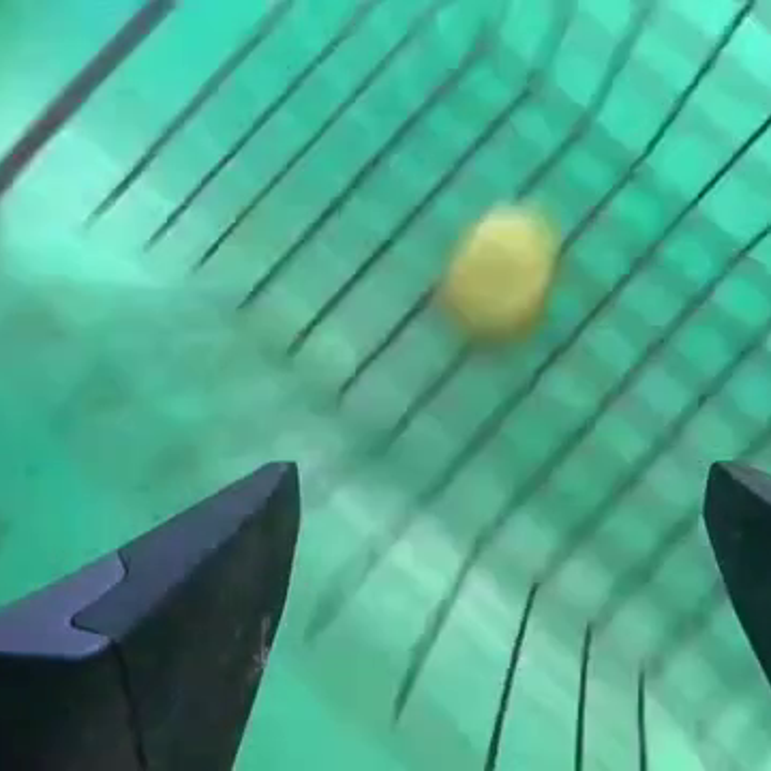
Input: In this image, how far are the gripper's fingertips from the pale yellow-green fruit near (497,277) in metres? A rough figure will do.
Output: 0.17 meters
